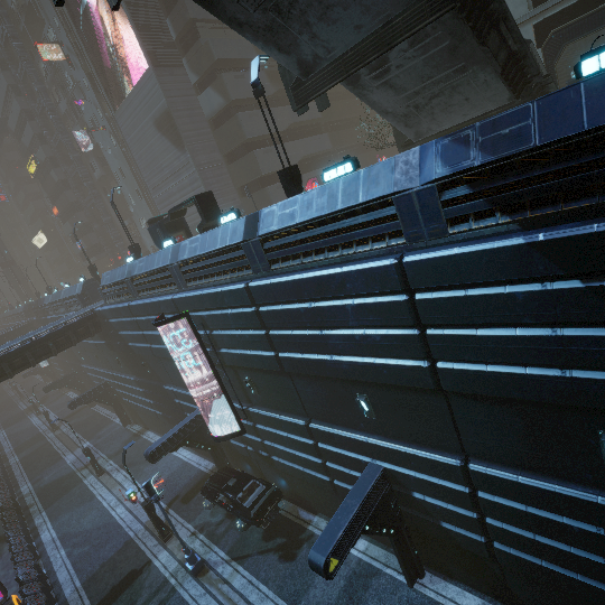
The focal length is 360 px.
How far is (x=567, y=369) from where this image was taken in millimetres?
7156

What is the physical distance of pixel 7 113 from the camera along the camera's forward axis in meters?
47.5

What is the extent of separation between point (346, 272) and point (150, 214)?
37.2m

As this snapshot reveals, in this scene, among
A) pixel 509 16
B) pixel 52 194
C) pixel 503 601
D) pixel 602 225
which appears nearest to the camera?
pixel 602 225

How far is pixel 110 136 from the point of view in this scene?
38.3 m

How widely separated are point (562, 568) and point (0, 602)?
80.1 feet

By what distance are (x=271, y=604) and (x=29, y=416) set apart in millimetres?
50619

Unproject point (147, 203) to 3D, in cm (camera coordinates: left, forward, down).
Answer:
(1759, 3983, -1129)

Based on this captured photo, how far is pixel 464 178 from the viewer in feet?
23.2

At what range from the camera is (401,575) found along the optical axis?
13787mm

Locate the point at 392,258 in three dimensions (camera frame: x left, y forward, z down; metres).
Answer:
(-2.13, 8.48, -1.07)

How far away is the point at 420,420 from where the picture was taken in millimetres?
10484

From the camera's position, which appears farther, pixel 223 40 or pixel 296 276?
pixel 223 40

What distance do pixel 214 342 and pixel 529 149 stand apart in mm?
13388

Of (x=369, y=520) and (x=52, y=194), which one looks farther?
(x=52, y=194)

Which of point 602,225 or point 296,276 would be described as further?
point 296,276

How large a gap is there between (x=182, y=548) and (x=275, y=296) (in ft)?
45.7

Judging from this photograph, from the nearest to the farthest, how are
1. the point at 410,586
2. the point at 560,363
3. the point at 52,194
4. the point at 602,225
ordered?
the point at 602,225 < the point at 560,363 < the point at 410,586 < the point at 52,194

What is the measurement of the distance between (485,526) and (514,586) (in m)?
2.28

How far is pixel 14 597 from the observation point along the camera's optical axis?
1850 centimetres

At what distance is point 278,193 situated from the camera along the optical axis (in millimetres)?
29897

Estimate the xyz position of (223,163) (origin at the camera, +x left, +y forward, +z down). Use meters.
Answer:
(6.98, 30.95, -12.33)

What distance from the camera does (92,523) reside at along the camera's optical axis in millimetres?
23149
